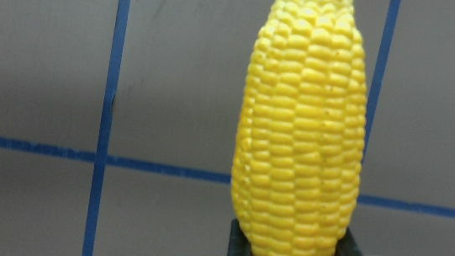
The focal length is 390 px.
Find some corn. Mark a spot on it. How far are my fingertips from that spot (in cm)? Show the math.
Where the fingertips would meet: pixel (287, 242), depth ~ 16.0 cm
Corn: pixel (297, 164), depth ~ 12.2 cm
Ahead = object depth - fingertip depth = 12.2 - 16.0 = -3.8 cm
Right of the fingertips ~ 0.0 cm
Down from the fingertips ~ -3.8 cm
Distance = sqrt(ahead**2 + right**2 + down**2) = sqrt((-3.8)**2 + 0.0**2 + (-3.8)**2) = 5.4 cm
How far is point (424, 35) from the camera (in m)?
0.358
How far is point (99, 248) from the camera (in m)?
0.367
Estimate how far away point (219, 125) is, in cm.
35.8
